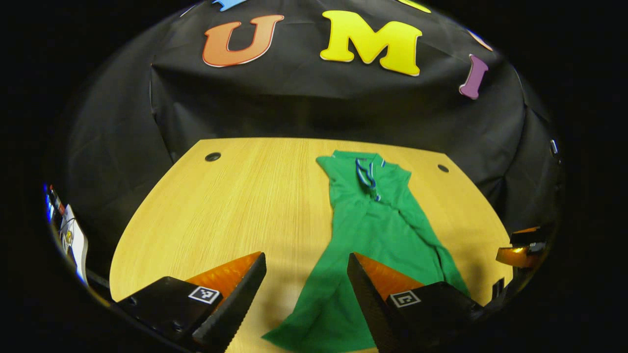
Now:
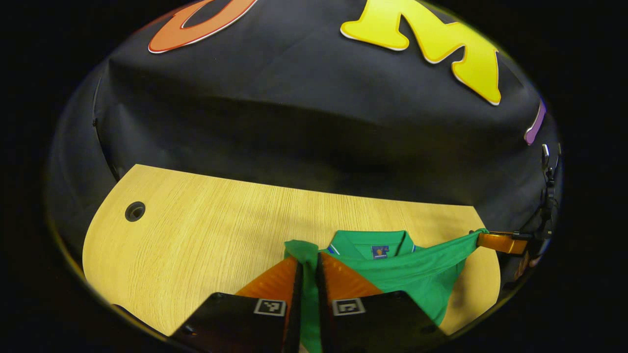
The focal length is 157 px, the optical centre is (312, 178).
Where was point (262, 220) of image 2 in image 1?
[295, 149]
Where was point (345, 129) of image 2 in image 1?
[330, 104]
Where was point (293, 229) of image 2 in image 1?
[311, 151]
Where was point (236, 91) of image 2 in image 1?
[278, 91]
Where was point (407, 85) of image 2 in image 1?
[354, 79]
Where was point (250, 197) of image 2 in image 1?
[287, 143]
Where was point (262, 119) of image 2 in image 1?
[291, 103]
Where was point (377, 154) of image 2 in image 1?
[349, 115]
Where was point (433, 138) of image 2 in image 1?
[379, 102]
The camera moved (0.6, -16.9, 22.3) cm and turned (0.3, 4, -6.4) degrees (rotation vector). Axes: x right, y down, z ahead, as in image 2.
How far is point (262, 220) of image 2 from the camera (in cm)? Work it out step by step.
Match in image 1: (295, 149)
Lens distortion: too large to triangulate
Depth by eye ≈ 21.8 cm
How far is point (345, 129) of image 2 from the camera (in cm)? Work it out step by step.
Match in image 1: (330, 104)
Lens distortion: too large to triangulate
Depth by eye ≈ 20.5 cm
